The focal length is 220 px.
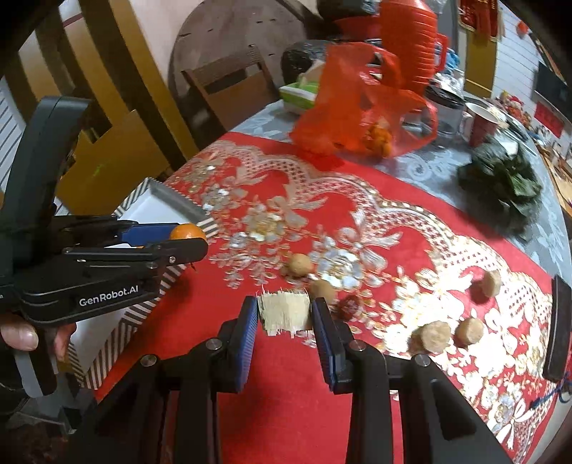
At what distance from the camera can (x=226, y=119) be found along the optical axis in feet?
2.37

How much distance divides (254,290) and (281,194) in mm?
141

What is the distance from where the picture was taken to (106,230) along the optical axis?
0.440 ft

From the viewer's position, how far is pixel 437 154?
30.4 cm

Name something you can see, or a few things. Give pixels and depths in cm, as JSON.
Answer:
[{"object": "orange bulge", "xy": [188, 232], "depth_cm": 16.6}]

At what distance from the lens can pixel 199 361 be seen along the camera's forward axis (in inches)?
2.54

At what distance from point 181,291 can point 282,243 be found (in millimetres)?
140

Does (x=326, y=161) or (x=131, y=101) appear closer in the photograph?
(x=326, y=161)

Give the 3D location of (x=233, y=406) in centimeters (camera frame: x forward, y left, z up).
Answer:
(16.7, 4.7, -15.6)

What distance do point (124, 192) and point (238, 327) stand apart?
2.498 ft

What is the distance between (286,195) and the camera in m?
0.30

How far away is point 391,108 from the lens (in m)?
0.28

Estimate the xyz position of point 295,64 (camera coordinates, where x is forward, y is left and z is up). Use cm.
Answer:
(66.1, -5.5, 73.5)

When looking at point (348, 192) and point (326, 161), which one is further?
point (326, 161)

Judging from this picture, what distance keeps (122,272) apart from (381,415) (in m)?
0.12

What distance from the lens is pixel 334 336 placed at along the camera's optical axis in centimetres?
8.0

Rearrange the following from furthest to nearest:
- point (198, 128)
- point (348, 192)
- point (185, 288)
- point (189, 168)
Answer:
point (198, 128) → point (189, 168) → point (348, 192) → point (185, 288)

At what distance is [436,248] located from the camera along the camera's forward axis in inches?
8.33
